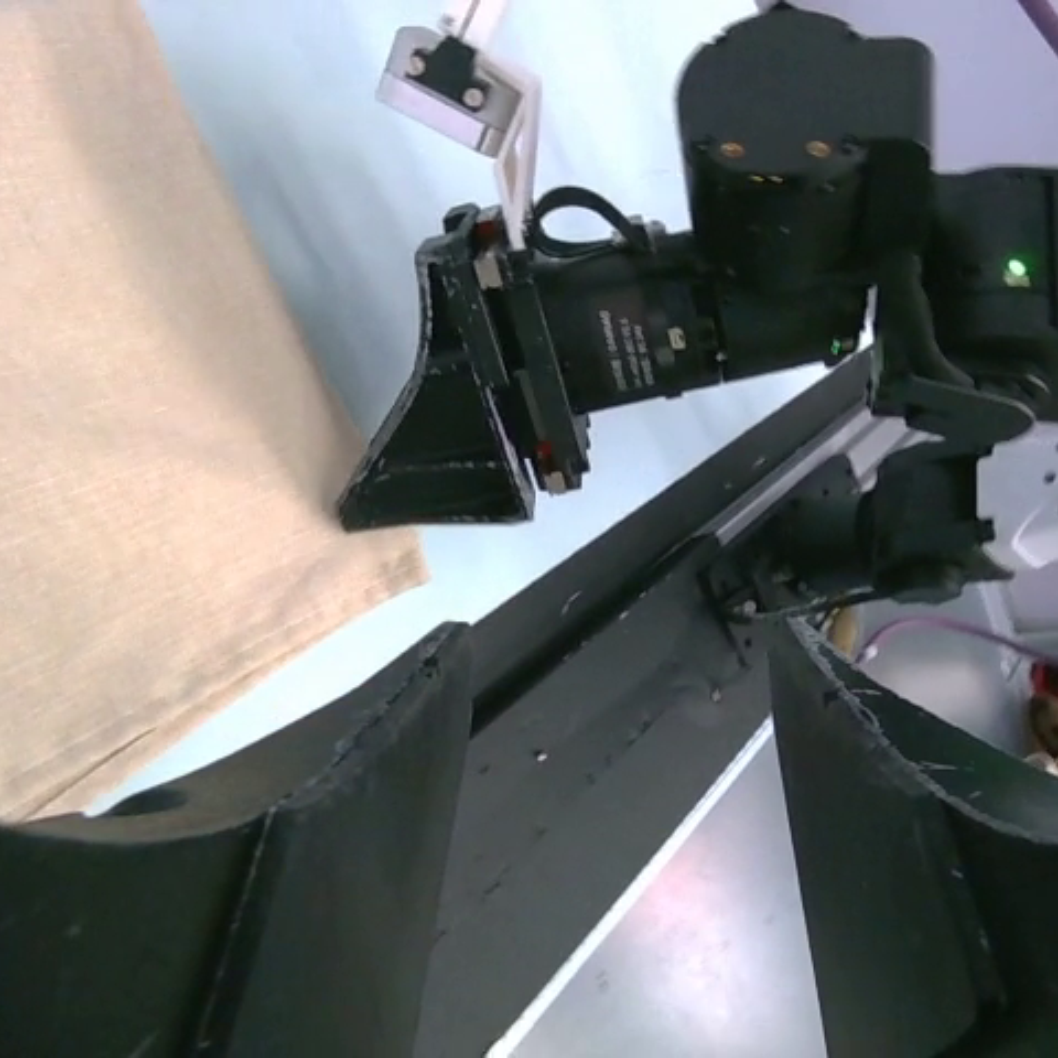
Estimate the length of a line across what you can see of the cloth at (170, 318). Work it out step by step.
Real span ≈ 24.7 cm
Opposite edges: (170, 82), (170, 743)
Span in the image = 743 − 82 = 661 px
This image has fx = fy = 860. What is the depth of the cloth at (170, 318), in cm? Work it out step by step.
Distance from the camera = focal length × real span / span in the image = 860 × 24.7 / 661 = 32.1 cm
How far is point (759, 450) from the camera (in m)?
0.584
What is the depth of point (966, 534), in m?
0.452
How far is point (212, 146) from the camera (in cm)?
33.8
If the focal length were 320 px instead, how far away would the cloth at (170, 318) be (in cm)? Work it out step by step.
Distance from the camera = focal length × real span / span in the image = 320 × 24.7 / 661 = 12.0 cm
